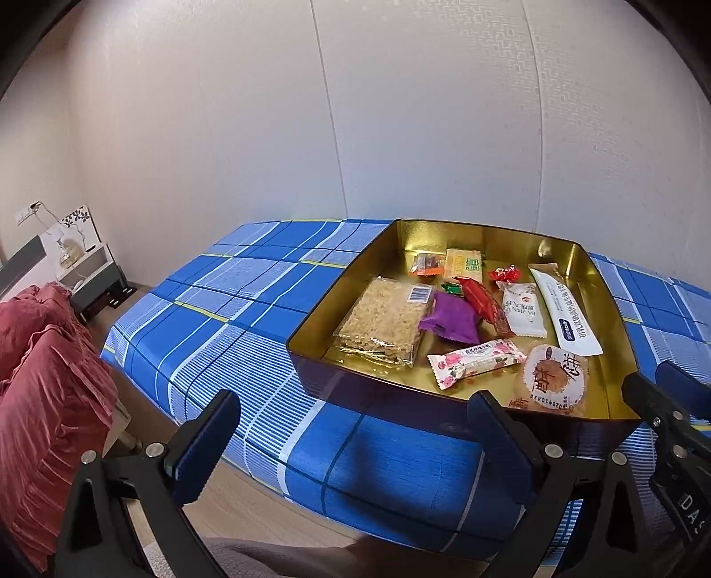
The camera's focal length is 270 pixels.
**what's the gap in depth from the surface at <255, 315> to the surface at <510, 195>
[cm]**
approx. 7.1 cm

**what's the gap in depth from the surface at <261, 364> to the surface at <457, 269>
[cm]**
approx. 5.0 cm

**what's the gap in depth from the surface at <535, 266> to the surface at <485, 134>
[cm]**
approx. 5.0 cm

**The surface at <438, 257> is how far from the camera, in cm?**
approx. 32.6 cm

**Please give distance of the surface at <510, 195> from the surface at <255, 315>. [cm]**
approx. 45.6 cm

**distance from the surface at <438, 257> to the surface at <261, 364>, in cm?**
approx. 24.1 cm

